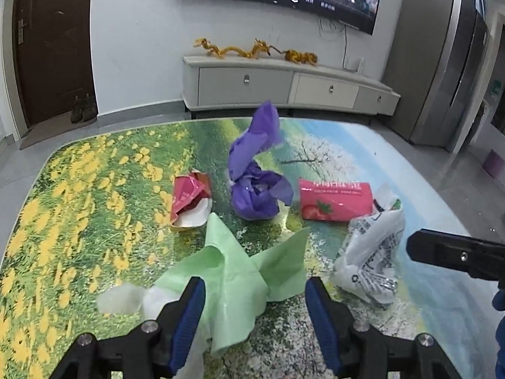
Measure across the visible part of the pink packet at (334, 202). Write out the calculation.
Real span: about 3.4 cm
Endpoints: (334, 221), (336, 182)
Span in the image = sqrt((336 - 334)^2 + (221 - 182)^2) = 39 px
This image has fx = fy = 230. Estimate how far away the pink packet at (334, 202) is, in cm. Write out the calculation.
Distance from the camera = focal length * real span / span in the image = 230 * 3.4 / 39 = 20.1 cm
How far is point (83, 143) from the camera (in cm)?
26.2
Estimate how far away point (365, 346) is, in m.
0.06
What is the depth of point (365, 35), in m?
1.34
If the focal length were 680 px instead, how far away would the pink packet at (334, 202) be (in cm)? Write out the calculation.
Distance from the camera = focal length * real span / span in the image = 680 * 3.4 / 39 = 59.3 cm
